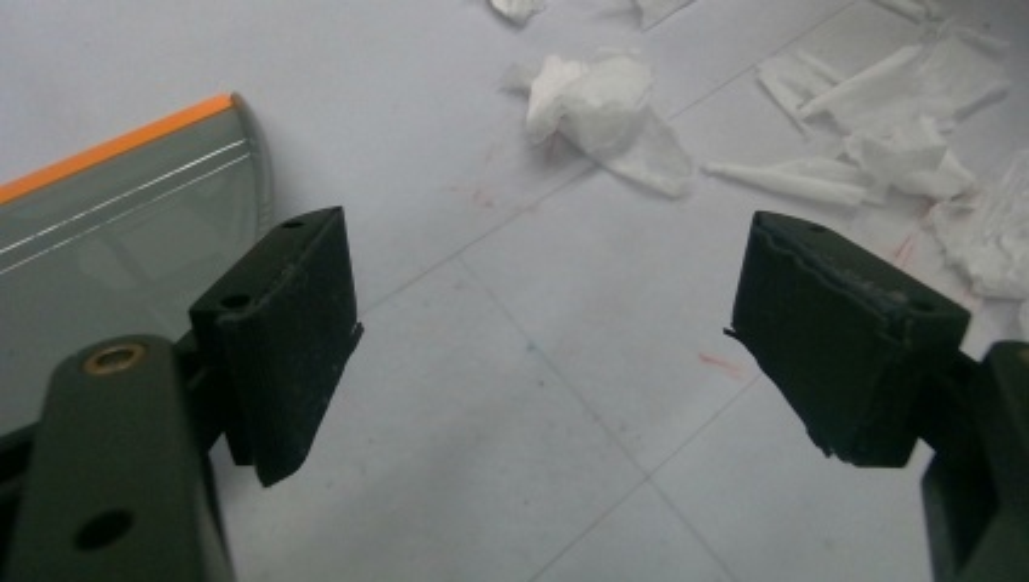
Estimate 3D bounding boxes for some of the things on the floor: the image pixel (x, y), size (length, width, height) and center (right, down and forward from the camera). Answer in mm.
1. crumpled white tissue: [600, 105]; [65, 42, 24]; [37, -67, 196] mm

